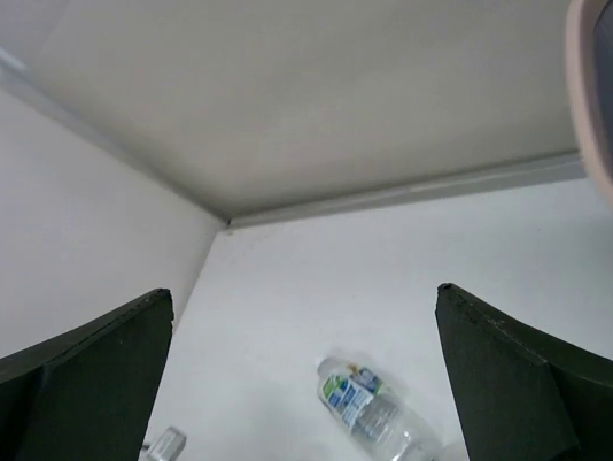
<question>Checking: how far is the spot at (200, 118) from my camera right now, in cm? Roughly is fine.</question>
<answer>78 cm</answer>
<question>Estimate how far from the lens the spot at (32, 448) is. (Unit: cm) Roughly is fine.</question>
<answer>8 cm</answer>
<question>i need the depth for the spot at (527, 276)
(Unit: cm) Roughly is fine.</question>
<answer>52 cm</answer>
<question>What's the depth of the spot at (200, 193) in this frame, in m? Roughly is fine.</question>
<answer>1.06 m</answer>
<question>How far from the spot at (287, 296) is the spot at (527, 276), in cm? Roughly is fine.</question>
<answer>41 cm</answer>
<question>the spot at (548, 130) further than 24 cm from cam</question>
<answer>yes</answer>
